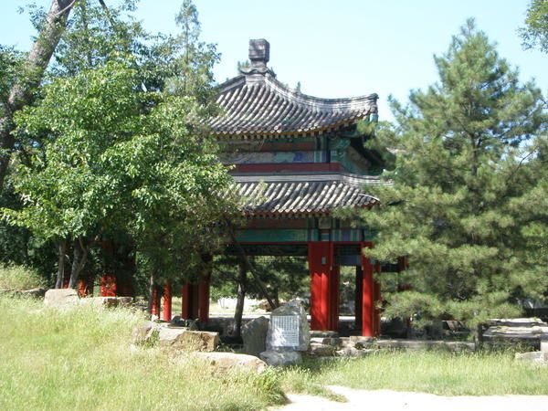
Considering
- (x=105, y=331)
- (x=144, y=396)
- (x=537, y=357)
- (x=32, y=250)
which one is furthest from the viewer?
(x=32, y=250)

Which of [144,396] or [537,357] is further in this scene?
[537,357]

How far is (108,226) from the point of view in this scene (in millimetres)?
15633

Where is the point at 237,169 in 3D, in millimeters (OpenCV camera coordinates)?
(-1030, -1004, 20625)

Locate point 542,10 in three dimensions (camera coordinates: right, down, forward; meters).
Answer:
(6.49, -4.72, 17.94)

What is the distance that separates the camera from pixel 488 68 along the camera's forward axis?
15977 millimetres

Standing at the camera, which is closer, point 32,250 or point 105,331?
point 105,331

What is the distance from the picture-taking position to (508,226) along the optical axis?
15367 millimetres

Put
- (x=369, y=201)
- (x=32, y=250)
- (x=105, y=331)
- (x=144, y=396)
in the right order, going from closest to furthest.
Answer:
(x=144, y=396) → (x=105, y=331) → (x=369, y=201) → (x=32, y=250)

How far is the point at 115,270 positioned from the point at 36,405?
12126 mm

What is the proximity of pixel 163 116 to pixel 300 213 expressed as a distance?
185 inches

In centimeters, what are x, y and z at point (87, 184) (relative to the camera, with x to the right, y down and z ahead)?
(-360, -40, 1430)

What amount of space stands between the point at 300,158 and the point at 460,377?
9029 millimetres

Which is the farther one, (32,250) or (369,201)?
(32,250)

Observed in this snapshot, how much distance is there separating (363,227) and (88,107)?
25.3ft

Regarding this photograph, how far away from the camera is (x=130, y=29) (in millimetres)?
18500

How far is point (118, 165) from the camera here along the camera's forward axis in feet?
47.1

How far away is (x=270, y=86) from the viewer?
22.7 meters

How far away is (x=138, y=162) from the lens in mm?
14125

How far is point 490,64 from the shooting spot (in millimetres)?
16109

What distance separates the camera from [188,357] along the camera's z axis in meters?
10.9

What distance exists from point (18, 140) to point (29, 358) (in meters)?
9.67

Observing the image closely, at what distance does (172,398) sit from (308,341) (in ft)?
21.6
